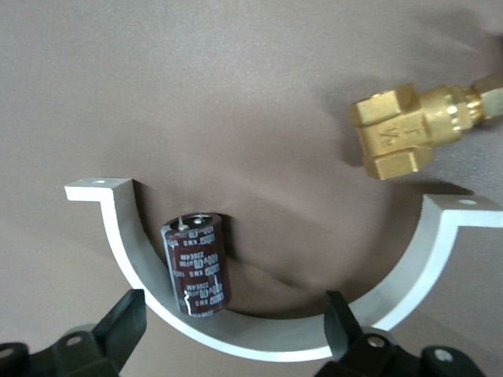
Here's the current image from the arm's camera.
**Question:** Let's figure out how wide the small dark brown capacitor seen at (192, 237) is. Roughly is fine.
**Answer:** Maybe 1 in.

**Question:** how big is the small dark brown capacitor seen at (192, 237) lengthwise
Roughly is fine.
**Answer:** It's 2 in long.

**Question:** Which of the small dark brown capacitor seen at (192, 237) and the white curved bracket seen at (236, 334) is at the greater distance from the camera?
**Answer:** The white curved bracket, it's more distant.

